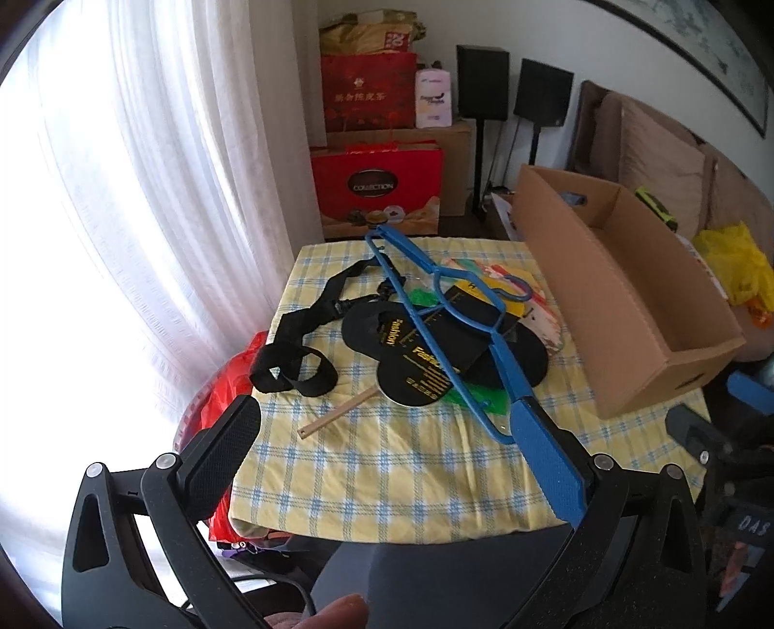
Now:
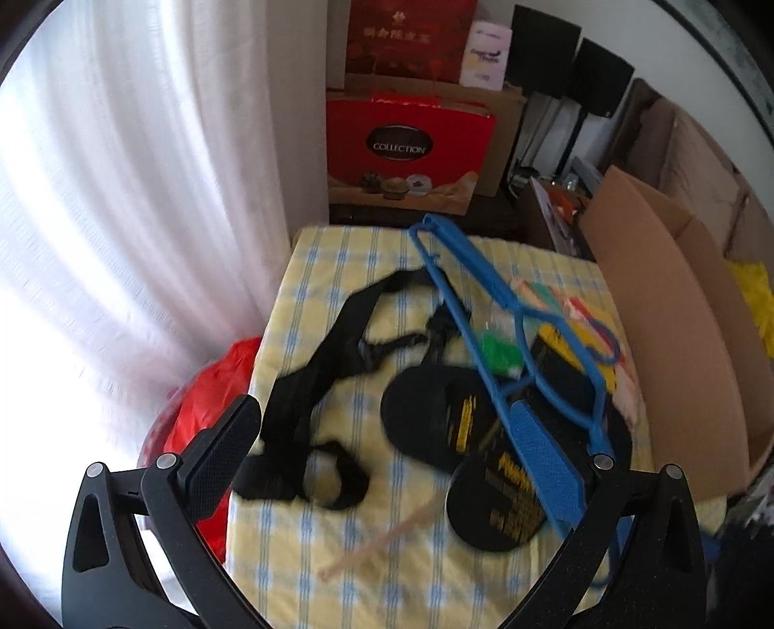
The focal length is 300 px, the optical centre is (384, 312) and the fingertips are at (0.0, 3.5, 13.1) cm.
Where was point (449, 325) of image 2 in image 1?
[389, 285]
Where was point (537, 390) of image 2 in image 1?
[447, 312]
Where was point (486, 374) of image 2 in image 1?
[408, 305]
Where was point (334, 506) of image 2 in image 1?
[314, 394]
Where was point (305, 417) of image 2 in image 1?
[299, 339]
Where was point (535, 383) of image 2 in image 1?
[445, 309]
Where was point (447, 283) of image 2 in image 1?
[388, 263]
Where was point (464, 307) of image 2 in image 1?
[400, 274]
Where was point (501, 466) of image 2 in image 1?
[416, 351]
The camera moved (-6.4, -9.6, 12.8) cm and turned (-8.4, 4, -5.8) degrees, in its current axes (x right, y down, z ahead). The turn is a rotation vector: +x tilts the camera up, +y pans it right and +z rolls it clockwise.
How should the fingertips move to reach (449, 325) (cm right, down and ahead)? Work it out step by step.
In image 1: (389, 285)
Lens distortion: small
Without the rotation = (389, 285) rotated by (8.4, -4, 5.8) degrees = (373, 239)
Disparity in y = 239 − 325 = -86 px
Pixels from centre = 239 − 312 = -73 px
Depth = (focal length × move down − pixels from centre × move ahead) / disparity = (300 × (-9.6) − (-73) × 12.8) / (-86) = (-2880 − (-934.4)) / (-86) = -1945.6 / (-86) = 22.6 cm
Right of the camera = (x − centre x) × depth / focal length = (449 − 384) × 22.6 / 300 = 4.9 cm
Down from the camera = (y − centre y) × depth / focal length = (325 − 312) × 22.6 / 300 = 1.0 cm
From the fingertips = (right, down, depth) − fingertips = (4.9, 1.0, 22.6) − (0.0, 3.5, 13.1) = (4.9, -2.5, 9.5) cm
Is that point where the fingertips would close? no
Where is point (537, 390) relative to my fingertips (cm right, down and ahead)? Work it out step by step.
In image 1: (447, 312)
Lens distortion: too large to triangulate
Depth ≈ 18.9 cm
Right of the camera ≈ 10.9 cm
Down from the camera ≈ 5.6 cm
From the fingertips = (right, down, depth) − fingertips = (10.9, 5.6, 18.9) − (0.0, 3.5, 13.1) = (10.9, 2.1, 5.8) cm
Is that point where the fingertips would close? no
